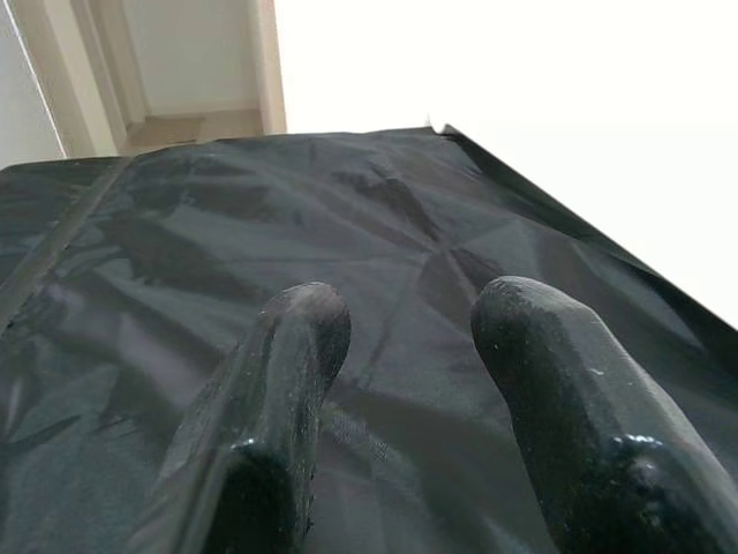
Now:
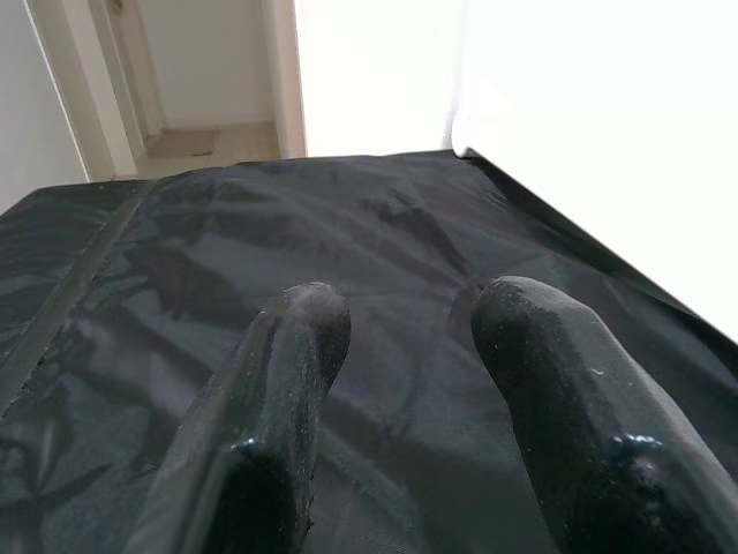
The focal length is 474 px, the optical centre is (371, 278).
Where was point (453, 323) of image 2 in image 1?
[424, 285]
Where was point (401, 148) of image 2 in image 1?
[381, 126]
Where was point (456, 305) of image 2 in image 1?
[426, 268]
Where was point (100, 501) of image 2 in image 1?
[68, 449]
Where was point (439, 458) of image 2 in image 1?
[404, 406]
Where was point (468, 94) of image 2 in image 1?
[447, 71]
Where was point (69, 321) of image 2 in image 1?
[40, 287]
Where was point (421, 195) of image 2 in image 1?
[398, 168]
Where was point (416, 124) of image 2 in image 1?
[395, 101]
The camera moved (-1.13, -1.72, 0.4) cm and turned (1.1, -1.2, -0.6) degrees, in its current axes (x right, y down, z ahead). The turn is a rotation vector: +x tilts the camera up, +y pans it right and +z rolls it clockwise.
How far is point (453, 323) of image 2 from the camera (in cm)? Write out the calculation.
Same point in image 1: (424, 285)
Lens distortion: small
Without the rotation = (424, 285) rotated by (-1.1, 1.2, 0.6) degrees = (434, 295)
Parallax in y = 295 - 323 = -28 px
Pixels from centre = 295 - 278 = 17 px
Depth = (focal length · move down - pixels from centre · move ahead) / parallax = (474 · (-1.72) - 17 · 0.4) / (-28) = (-815.28 - 6.8) / (-28) = -822.08 / (-28) = 29.4 cm
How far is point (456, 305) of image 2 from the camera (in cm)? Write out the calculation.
Same point in image 1: (426, 268)
Lens distortion: small
Without the rotation = (426, 268) rotated by (-1.1, 1.2, 0.6) degrees = (436, 278)
Parallax in y = 278 - 305 = -27 px
Pixels from centre = 278 - 278 = 0 px
Depth = (focal length · move down - pixels from centre · move ahead) / parallax = (474 · (-1.72) - 0 · 0.4) / (-27) = (-815.28 - 0) / (-27) = -815.28 / (-27) = 30.2 cm
